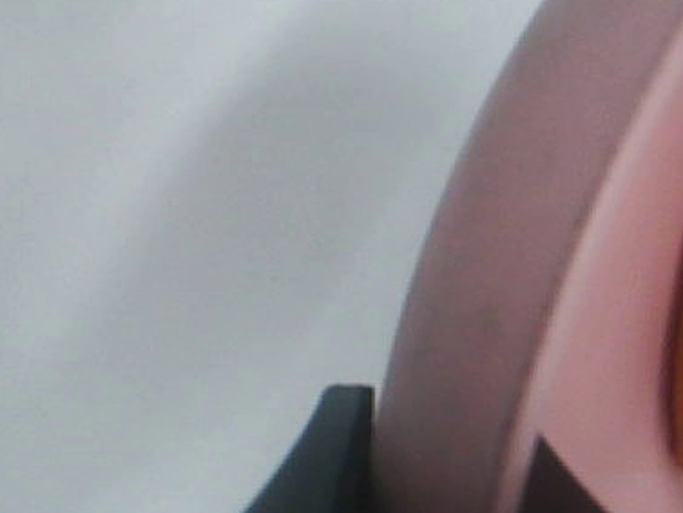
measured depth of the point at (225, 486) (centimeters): 31.4
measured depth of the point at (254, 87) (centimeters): 30.5
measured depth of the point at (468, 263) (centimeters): 8.4
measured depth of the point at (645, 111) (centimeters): 7.4
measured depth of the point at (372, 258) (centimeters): 35.2
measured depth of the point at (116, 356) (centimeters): 28.1
